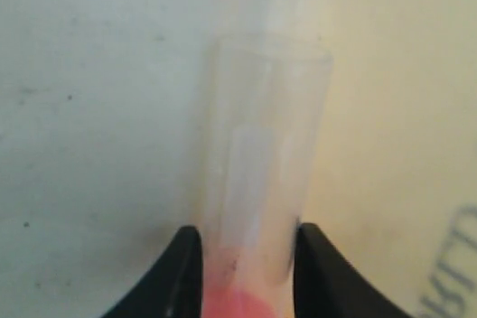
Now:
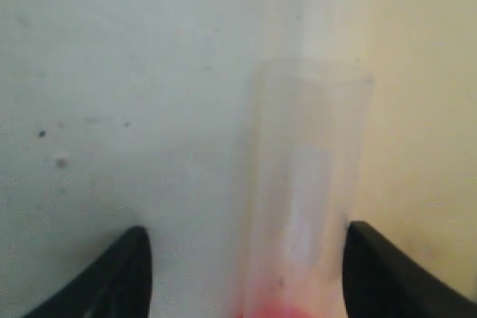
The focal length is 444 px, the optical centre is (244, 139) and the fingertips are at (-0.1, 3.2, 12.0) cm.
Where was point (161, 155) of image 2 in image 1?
[110, 133]
